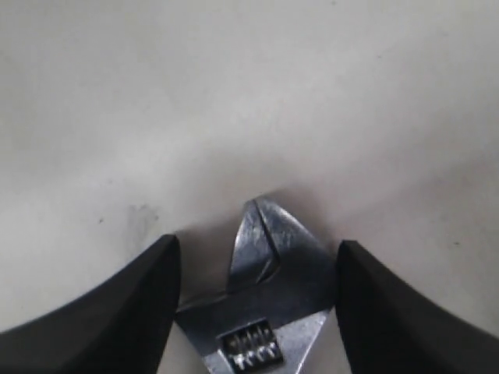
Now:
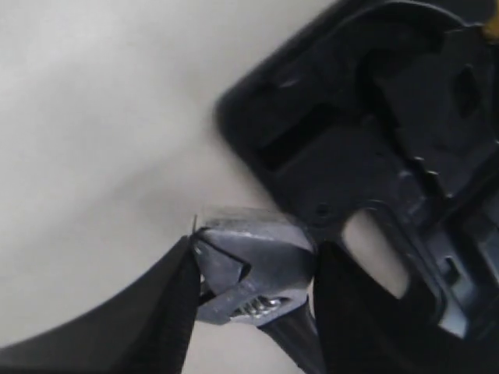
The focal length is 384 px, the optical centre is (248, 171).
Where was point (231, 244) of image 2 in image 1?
moved
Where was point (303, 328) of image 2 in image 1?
moved
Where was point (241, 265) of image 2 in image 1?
moved
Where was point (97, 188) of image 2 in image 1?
out of view
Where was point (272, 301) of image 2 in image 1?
moved
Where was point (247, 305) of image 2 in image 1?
moved
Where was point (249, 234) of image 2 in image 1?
moved
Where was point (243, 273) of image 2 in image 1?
moved
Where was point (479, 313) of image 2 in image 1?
out of view
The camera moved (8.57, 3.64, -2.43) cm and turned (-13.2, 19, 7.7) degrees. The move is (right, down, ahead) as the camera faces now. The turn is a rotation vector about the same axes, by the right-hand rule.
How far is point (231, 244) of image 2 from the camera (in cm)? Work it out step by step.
Match in image 1: it moved, so can't triangulate
Estimated depth ~ 10.7 cm
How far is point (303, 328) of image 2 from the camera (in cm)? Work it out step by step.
Match in image 1: it moved, so can't triangulate
Estimated depth ~ 14.0 cm
